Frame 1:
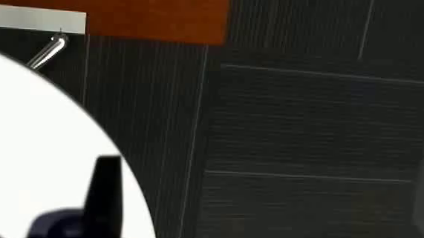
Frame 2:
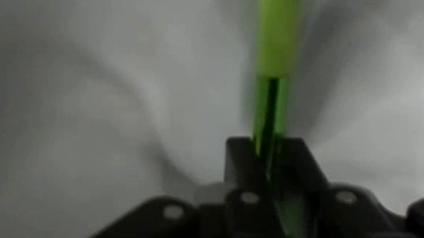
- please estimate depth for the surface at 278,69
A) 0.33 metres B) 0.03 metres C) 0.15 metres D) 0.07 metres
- C)
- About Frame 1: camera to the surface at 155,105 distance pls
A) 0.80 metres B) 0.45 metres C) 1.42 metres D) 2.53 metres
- C)
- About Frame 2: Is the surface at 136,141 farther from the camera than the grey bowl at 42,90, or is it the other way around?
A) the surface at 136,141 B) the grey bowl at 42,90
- A)
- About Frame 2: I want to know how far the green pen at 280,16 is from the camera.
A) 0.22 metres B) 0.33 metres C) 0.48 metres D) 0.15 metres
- D)
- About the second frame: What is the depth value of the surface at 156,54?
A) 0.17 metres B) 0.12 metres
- A)
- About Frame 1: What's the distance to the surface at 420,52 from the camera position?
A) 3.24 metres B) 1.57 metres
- B)
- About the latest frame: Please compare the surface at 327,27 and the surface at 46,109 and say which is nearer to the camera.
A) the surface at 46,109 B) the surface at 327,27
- A)
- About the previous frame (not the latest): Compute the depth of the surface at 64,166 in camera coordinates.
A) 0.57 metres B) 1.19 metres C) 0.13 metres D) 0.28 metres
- A)
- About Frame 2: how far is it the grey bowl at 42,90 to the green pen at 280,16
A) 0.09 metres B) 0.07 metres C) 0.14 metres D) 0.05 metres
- B)
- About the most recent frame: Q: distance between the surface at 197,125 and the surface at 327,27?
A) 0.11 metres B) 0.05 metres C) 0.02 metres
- B)
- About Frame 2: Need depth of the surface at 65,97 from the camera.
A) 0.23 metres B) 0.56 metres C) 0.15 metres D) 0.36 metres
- C)
